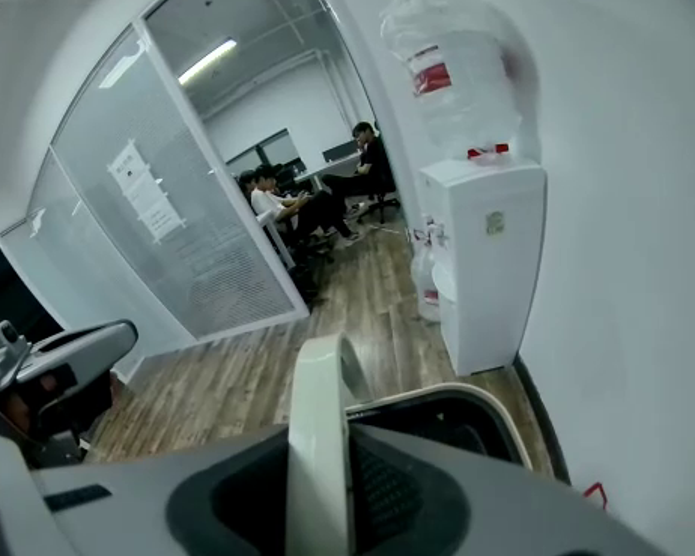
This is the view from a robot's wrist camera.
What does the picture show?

It shows a wide-angle view of an office-like space with a water dispenser, a glass partition and people seated in the room beyond.

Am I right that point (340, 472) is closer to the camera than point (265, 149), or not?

Yep.

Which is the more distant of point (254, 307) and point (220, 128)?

Point (220, 128).

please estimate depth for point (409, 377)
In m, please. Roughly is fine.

About 1.0m.

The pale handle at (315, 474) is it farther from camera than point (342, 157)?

Nope.

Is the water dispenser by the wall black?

No, the water dispenser is white.

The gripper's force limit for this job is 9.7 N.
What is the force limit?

The gripper's force limit is 9.7 N.

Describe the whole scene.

An indoor space with a wood-look floor and white walls is seen through a wide, distorted lens, with a pale curved handle-like part in the foreground. A white water dispenser with a large bottle on top stands at the right, and a glass partition with papers taped to it is at the left. Through the opening, people sit in a room with desks.

